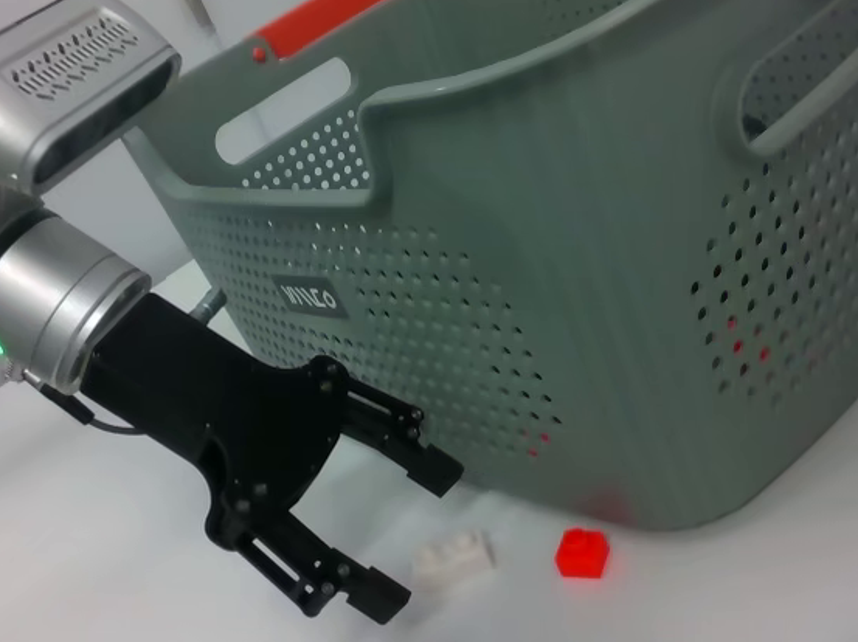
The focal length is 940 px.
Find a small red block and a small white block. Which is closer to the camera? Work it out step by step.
Small red block: pixel (584, 552), depth ≈ 36.0 cm
Small white block: pixel (446, 563), depth ≈ 39.9 cm
Compare the depths: 36.0 < 39.9
Closer: small red block
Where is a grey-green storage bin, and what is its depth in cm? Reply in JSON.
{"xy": [576, 233], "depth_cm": 29.1}
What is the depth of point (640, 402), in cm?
32.2
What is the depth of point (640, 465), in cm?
34.0
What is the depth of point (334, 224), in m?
0.37
